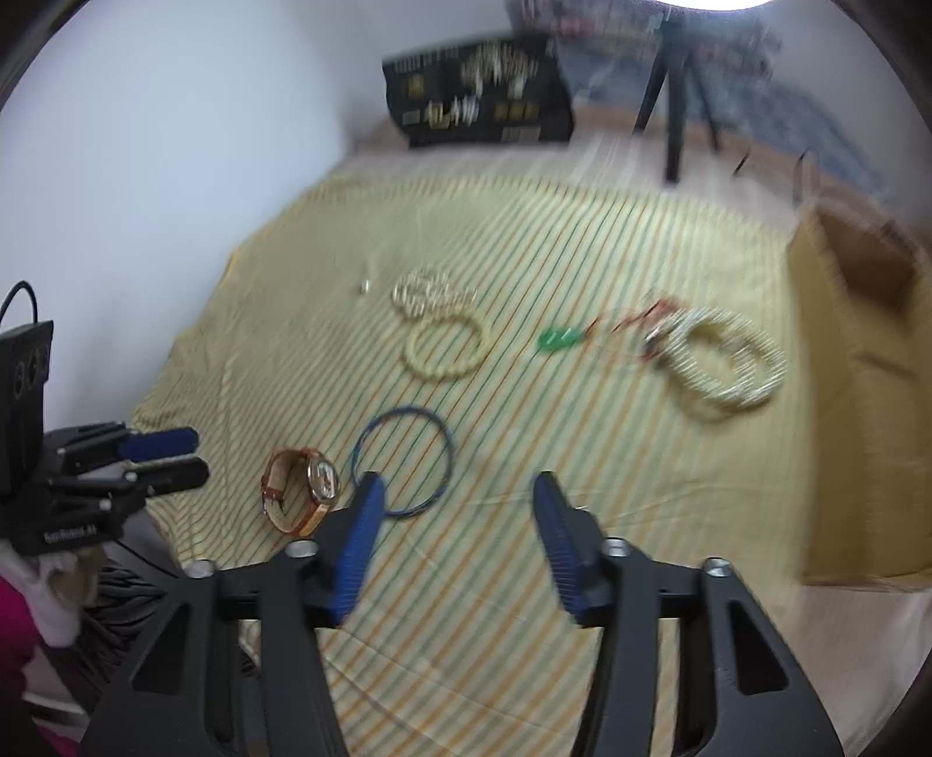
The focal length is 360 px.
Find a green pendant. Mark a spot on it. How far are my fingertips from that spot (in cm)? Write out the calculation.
Where the fingertips would meet: at (461, 486), depth ≈ 12.9 cm
Green pendant: at (554, 340), depth ≈ 21.7 cm
Ahead = object depth − fingertip depth = 21.7 − 12.9 = 8.8 cm
Right of the fingertips ≈ 5.9 cm
Down from the fingertips ≈ -6.6 cm
Straight-line distance = √(ahead² + right² + down²) = √(8.8² + 5.9² + (-6.6)²) = 12.5 cm
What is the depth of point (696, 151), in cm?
28.0
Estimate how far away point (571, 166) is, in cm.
30.7
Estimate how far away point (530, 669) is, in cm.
13.5
